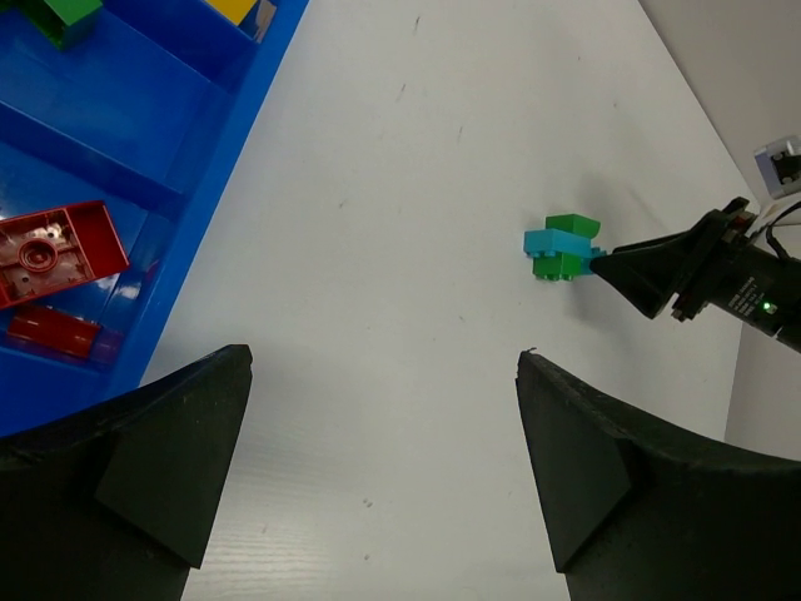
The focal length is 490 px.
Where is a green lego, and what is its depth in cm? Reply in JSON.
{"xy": [557, 268], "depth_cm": 44.8}
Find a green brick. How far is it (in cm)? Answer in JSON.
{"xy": [577, 224], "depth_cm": 46.6}
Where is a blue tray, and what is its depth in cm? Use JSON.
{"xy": [134, 119], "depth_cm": 24.8}
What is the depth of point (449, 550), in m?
0.409
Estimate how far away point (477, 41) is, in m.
0.412
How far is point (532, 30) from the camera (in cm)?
45.9
